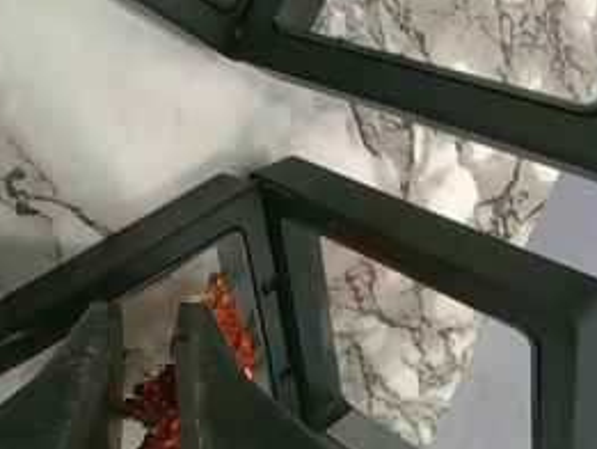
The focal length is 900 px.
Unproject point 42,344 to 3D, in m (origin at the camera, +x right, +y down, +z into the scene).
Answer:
(-0.042, 0.020, 0.145)

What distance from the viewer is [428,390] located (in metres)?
0.253

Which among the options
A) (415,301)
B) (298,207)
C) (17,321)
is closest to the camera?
(17,321)

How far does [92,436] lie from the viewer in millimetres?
105

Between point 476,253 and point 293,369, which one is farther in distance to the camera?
point 293,369

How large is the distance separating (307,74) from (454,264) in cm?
3.7

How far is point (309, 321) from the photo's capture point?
182 millimetres

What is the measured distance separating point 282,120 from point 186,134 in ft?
0.078

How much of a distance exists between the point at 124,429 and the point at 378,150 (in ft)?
0.283

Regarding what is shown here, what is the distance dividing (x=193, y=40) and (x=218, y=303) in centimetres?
5.0

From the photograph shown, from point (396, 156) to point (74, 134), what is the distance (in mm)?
86

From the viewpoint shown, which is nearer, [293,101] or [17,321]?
[17,321]

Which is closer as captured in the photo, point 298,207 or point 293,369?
point 298,207

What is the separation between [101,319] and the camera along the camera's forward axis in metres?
0.133

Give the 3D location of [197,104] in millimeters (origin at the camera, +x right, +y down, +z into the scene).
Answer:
(-19, -22, 164)

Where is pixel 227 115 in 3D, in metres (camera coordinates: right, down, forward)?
(-0.014, -0.021, 0.170)

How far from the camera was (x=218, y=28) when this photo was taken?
0.489ft

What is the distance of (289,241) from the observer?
17.1 cm

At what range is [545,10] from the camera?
23.1 cm

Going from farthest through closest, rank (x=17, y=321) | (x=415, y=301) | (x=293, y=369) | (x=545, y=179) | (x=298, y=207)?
(x=545, y=179)
(x=415, y=301)
(x=293, y=369)
(x=298, y=207)
(x=17, y=321)

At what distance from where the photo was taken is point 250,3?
151 mm

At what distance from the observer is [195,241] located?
0.162m
